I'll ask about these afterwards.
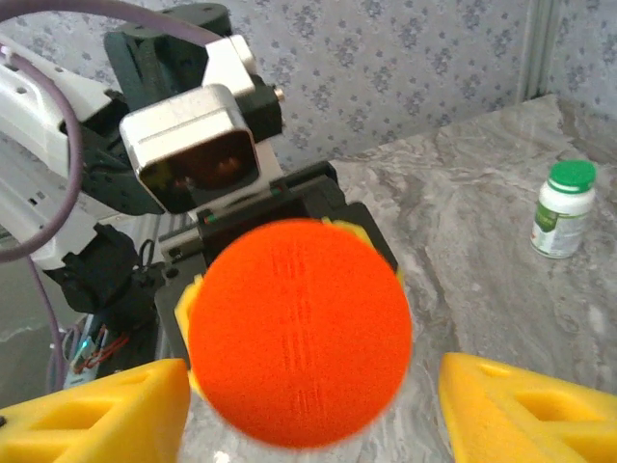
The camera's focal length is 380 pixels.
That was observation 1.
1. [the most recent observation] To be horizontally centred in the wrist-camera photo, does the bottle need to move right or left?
left
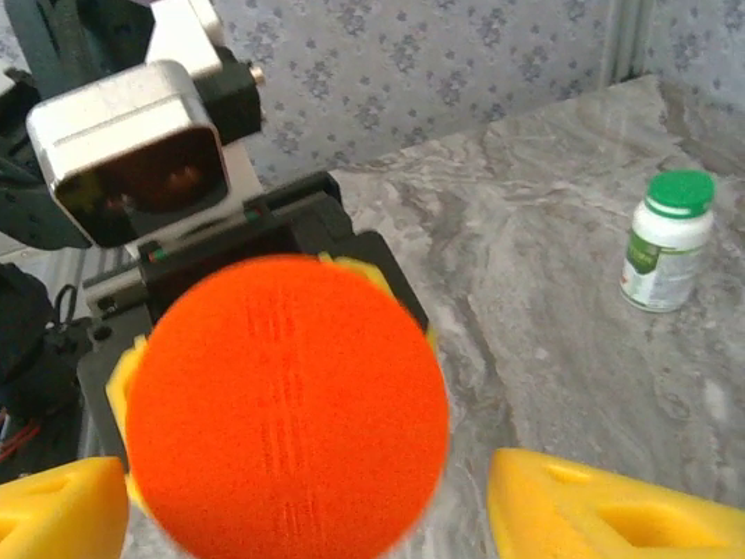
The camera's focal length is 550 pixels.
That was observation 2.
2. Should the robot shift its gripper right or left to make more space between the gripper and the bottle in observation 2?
left
